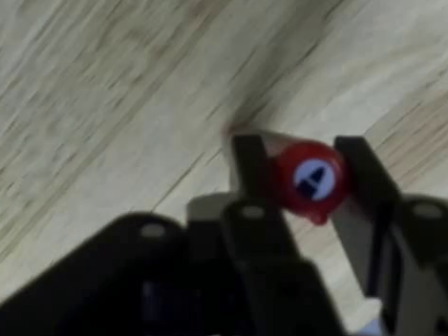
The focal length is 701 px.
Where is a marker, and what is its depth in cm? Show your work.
Position in the image: (313, 180)
Opposite edges: (307, 141), (316, 224)
Size in the image = √((316 - 307)² + (224 - 141)²) = 83 px
Physical size ≈ 1.9 cm
Depth = focal length × physical size / size in the image = 701 × 1.9 / 83 = 16.0 cm
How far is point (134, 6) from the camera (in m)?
0.236
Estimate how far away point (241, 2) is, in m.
0.245
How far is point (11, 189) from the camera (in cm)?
27.6
